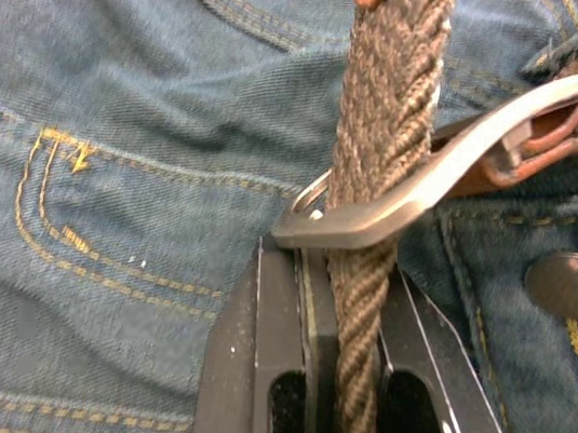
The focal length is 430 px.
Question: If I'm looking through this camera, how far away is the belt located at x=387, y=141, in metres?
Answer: 0.062 metres

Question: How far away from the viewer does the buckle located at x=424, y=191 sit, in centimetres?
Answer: 5.5 centimetres

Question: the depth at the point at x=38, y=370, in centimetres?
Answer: 10.2 centimetres

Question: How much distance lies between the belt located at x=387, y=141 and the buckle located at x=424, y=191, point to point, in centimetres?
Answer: 1.0 centimetres

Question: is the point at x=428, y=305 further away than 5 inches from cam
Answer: No

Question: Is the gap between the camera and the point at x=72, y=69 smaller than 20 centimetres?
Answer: Yes

